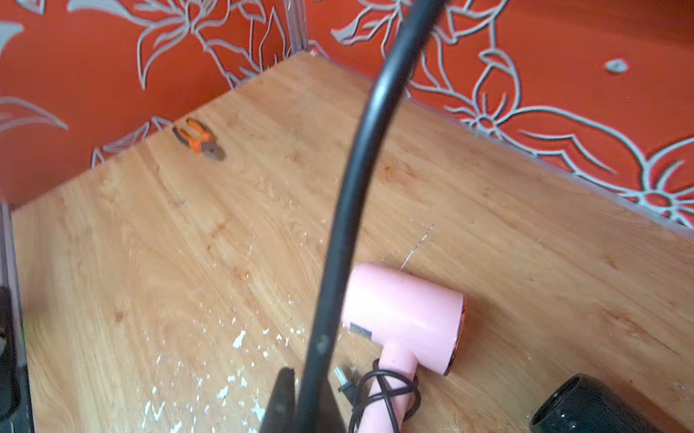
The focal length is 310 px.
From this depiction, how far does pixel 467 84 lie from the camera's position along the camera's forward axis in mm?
559

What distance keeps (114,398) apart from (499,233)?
508 mm

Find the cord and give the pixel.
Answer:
(352, 167)

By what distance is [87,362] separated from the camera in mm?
344

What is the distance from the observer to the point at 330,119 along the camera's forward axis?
604mm

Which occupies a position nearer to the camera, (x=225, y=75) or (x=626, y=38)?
(x=626, y=38)

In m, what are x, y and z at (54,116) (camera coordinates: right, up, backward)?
(-0.553, 0.177, -0.503)

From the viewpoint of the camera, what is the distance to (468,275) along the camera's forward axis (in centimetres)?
40.6

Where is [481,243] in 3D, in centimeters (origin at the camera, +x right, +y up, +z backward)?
(17.1, -3.1, -43.3)

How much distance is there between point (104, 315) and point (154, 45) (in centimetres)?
49.5

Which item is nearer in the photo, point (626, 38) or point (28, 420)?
point (28, 420)

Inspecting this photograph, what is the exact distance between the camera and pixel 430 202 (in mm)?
475

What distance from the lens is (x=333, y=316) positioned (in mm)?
68

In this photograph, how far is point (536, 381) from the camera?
13.34 inches

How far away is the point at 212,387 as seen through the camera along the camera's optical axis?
1.083 feet

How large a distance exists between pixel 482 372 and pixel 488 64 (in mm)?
417

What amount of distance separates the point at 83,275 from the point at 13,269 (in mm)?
138

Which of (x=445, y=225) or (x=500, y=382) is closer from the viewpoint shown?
(x=500, y=382)
